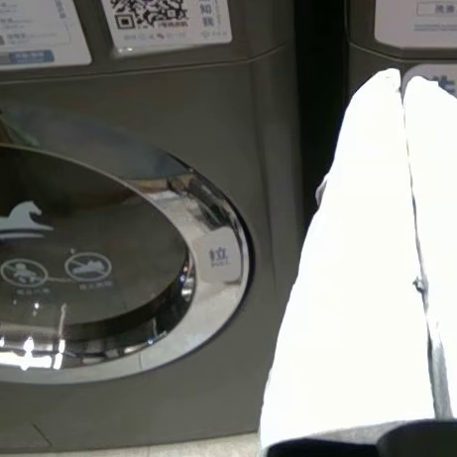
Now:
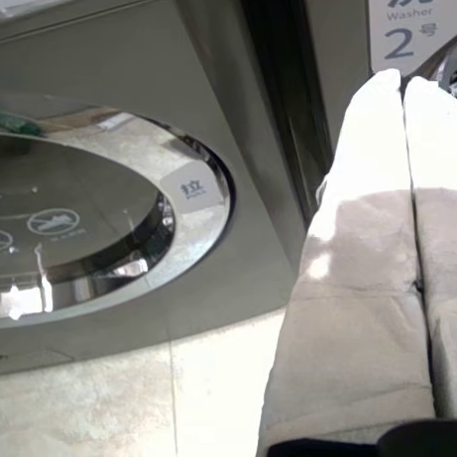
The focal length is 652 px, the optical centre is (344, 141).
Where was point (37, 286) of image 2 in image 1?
[52, 342]
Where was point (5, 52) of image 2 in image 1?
[110, 84]
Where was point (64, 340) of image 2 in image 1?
[52, 417]
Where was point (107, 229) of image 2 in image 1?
[132, 288]
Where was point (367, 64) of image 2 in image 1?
hidden
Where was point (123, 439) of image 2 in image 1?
out of view
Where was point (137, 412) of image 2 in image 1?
out of view
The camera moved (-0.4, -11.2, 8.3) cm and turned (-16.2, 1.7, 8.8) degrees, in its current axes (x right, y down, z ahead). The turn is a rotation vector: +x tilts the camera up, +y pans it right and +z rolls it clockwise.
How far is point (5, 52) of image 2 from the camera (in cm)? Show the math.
Same point in image 1: (110, 84)
Lens distortion: small
Corrected for the turn = (110, 84) rotated by (16.2, -1.7, -8.8) degrees = (52, -71)
Parallax in y = -71 − 52 = -123 px
Pixels from centre = -71 − 141 = -212 px
Depth = (focal length × move down − pixels from centre × move ahead) ÷ parallax = (652 × (-11.2) − (-212) × 8.3) ÷ (-123) = (-7302.4 − (-1759.6)) ÷ (-123) = -5542.8 ÷ (-123) = 45.1 cm
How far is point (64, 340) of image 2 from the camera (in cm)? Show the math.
Same point in image 1: (52, 417)
Lens distortion: small
Corrected for the turn = (52, 417) rotated by (16.2, -1.7, -8.8) degrees = (83, 260)
Parallax in y = 260 − 340 = -80 px
Pixels from centre = 260 − 141 = 119 px
Depth = (focal length × move down − pixels from centre × move ahead) ÷ parallax = (652 × (-11.2) − 119 × 8.3) ÷ (-80) = (-7302.4 − 987.7) ÷ (-80) = -8290.1 ÷ (-80) = 103.6 cm
